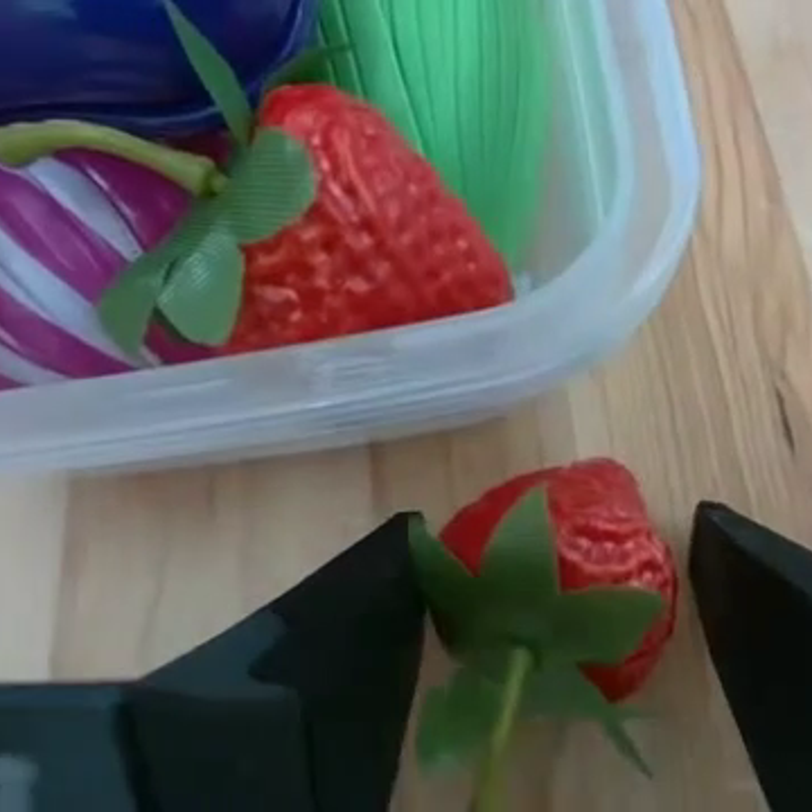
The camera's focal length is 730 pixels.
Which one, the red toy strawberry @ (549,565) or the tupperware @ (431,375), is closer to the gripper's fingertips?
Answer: the red toy strawberry
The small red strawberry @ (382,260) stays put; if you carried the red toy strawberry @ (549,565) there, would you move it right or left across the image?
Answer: left
